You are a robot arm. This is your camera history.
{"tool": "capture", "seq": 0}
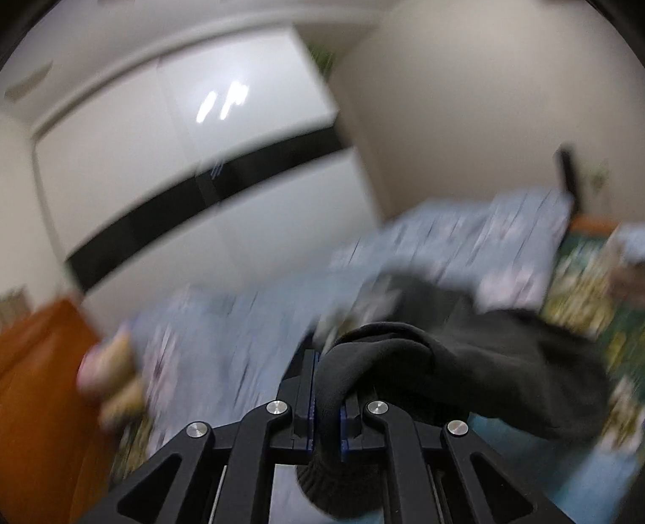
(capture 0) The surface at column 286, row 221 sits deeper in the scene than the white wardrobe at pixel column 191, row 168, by 1 ft.
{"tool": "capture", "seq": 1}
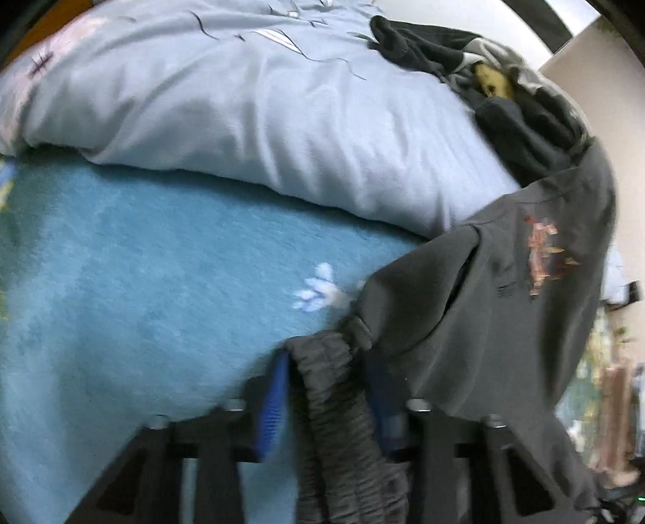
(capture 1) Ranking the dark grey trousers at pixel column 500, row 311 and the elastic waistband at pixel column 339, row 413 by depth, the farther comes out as the dark grey trousers.
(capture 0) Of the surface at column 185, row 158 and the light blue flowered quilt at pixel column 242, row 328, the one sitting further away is the surface at column 185, row 158.
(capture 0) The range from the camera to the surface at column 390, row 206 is 11 ft.
